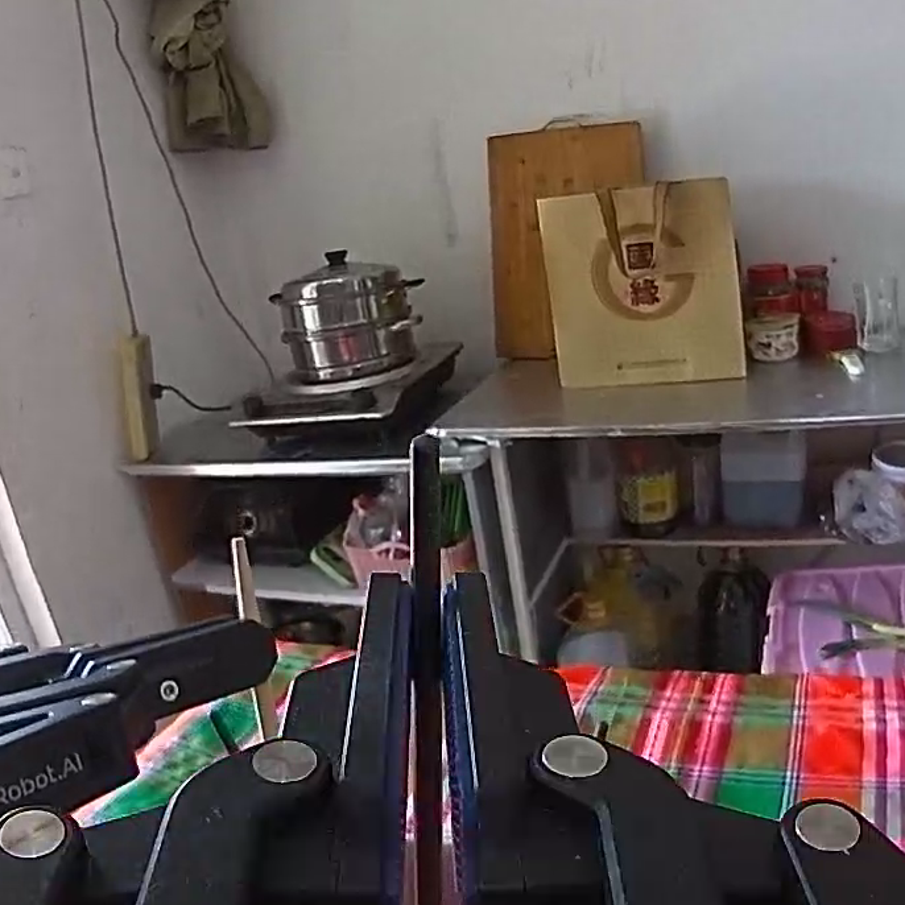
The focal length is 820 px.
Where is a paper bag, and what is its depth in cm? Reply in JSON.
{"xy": [645, 298], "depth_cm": 125.1}
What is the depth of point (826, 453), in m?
1.376
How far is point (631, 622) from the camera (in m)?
1.500
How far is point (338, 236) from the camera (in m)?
1.736
